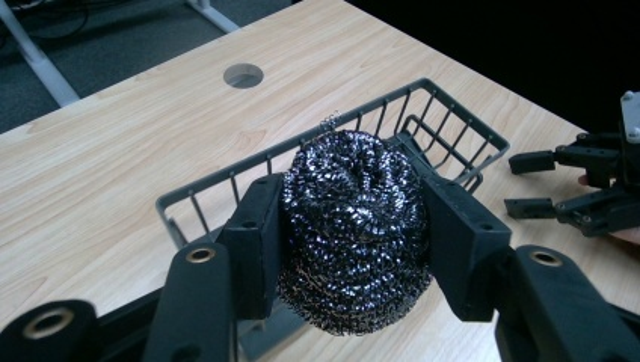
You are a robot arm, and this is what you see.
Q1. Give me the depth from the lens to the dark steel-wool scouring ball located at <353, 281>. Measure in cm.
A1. 8.7

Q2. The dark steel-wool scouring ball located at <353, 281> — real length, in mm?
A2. 62

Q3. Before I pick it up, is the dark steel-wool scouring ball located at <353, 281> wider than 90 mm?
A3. no

